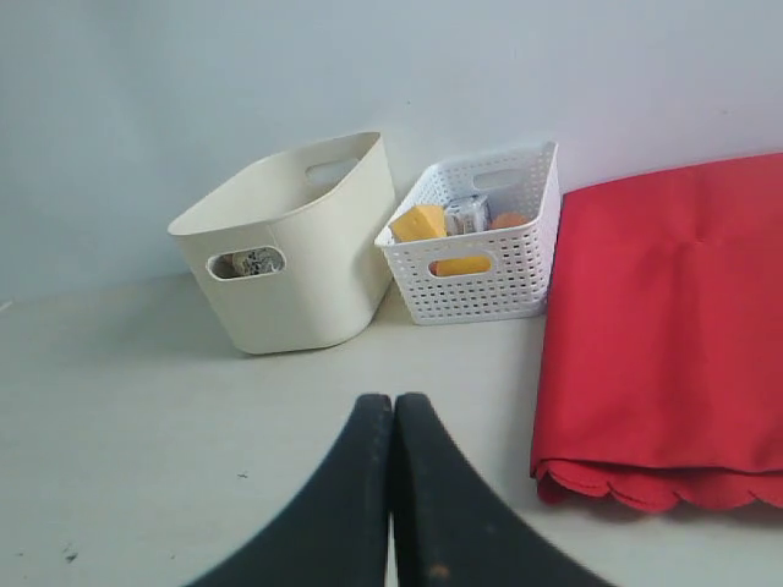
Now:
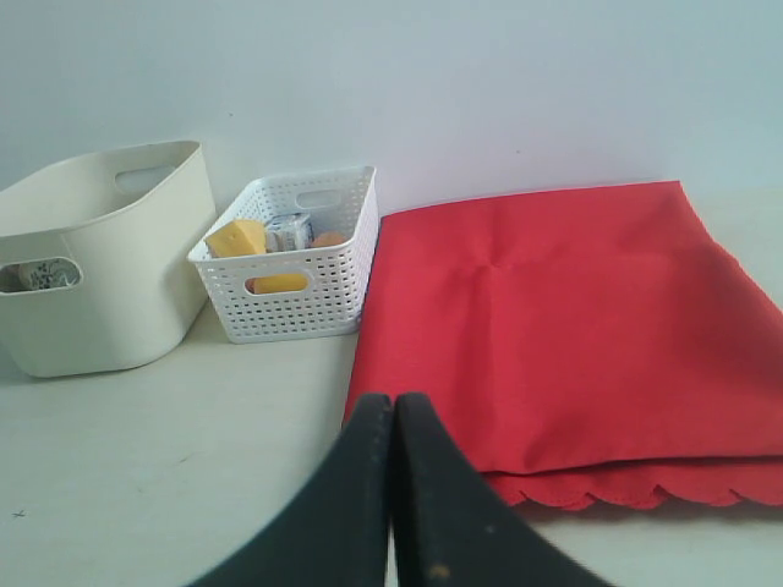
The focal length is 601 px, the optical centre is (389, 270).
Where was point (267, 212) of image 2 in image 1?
[444, 195]
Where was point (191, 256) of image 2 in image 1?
[377, 241]
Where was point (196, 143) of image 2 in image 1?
[377, 134]
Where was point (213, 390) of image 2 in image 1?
[402, 370]
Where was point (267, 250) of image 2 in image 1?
[447, 233]
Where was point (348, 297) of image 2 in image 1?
[533, 279]
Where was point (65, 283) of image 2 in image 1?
[271, 269]
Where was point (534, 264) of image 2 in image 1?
[750, 238]
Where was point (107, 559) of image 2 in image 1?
hidden
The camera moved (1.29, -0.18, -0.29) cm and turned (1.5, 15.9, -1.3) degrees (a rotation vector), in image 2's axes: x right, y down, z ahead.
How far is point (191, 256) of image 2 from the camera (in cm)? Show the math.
In image 1: (377, 241)
Lens distortion: small
With the camera's turn undone = (377, 241) rotated by (-1.5, -15.9, 1.3) degrees = (205, 254)
Parallax in x = 205 - 191 = 14 px
Pixels from centre = 205 - 389 = -184 px
Depth = (focal length · move right - pixels from centre · move ahead) / parallax = (601 · 1.29 - (-184) · (-0.29)) / 14 = (775.29 - 53.36) / 14 = 721.93 / 14 = 51.6 cm
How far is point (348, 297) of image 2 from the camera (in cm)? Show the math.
In image 1: (533, 279)
Lens distortion: small
With the camera's turn undone = (533, 279) rotated by (-1.5, -15.9, 1.3) degrees = (363, 296)
Parallax in x = 363 - 348 = 15 px
Pixels from centre = 363 - 389 = -26 px
Depth = (focal length · move right - pixels from centre · move ahead) / parallax = (601 · 1.29 - (-26) · (-0.29)) / 15 = (775.29 - 7.54) / 15 = 767.75 / 15 = 51.2 cm
